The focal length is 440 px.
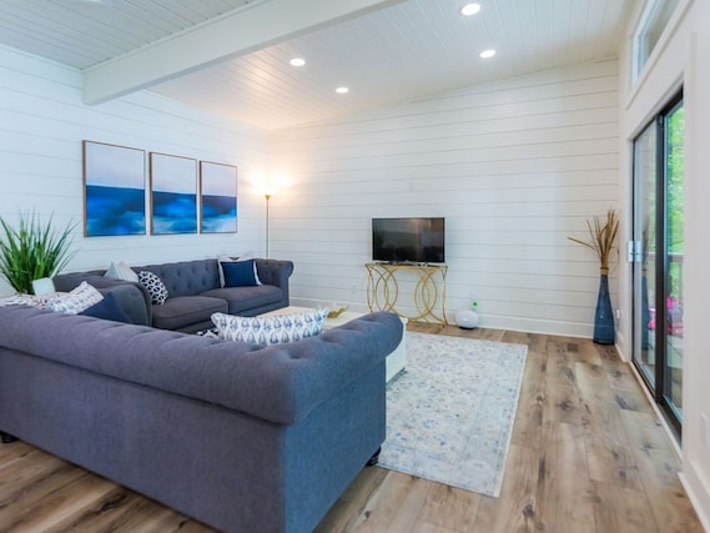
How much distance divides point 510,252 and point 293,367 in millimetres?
4301

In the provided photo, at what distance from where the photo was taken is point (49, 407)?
2112mm

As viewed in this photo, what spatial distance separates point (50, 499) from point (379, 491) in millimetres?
1511

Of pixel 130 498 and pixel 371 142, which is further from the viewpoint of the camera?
pixel 371 142

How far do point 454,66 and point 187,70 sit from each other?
2722mm

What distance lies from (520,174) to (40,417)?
491 cm

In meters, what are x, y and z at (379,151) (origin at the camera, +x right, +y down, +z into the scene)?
(0.33, -1.54, 5.86)

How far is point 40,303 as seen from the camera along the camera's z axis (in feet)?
8.19

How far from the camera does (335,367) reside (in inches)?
62.7

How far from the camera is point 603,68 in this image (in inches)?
184

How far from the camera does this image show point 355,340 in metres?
1.80

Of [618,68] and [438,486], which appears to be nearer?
[438,486]

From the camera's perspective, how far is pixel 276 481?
1478 millimetres

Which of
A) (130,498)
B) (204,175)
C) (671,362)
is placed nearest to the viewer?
(130,498)

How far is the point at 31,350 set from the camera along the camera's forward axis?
2057 mm

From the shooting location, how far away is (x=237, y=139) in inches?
236

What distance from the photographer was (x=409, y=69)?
181 inches

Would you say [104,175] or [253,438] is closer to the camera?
[253,438]

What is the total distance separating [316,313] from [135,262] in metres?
3.45

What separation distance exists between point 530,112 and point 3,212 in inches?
206

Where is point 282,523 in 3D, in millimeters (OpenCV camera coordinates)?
(-249, 881, 1488)

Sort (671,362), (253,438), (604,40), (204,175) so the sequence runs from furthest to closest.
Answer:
(204,175) > (604,40) > (671,362) > (253,438)

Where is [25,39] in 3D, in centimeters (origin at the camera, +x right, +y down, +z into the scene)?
(-256, -176, 329)
